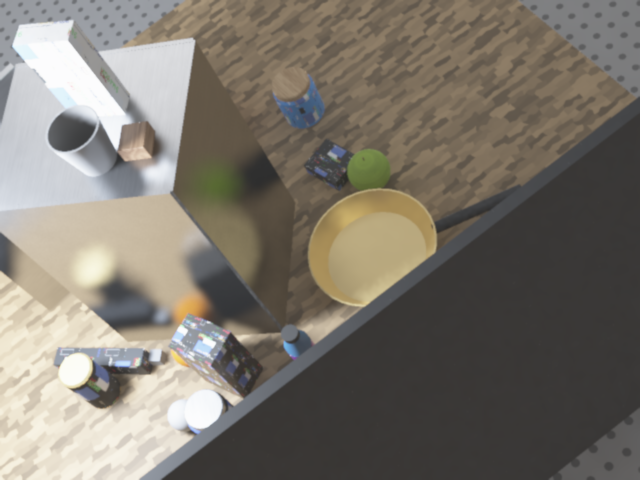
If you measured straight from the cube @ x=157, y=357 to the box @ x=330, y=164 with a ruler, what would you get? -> 0.49 m
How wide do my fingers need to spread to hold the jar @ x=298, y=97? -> 0.08 m
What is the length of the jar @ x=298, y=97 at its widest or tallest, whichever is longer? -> 0.12 m
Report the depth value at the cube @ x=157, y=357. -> 1.92 m
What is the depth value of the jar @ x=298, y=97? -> 2.01 m
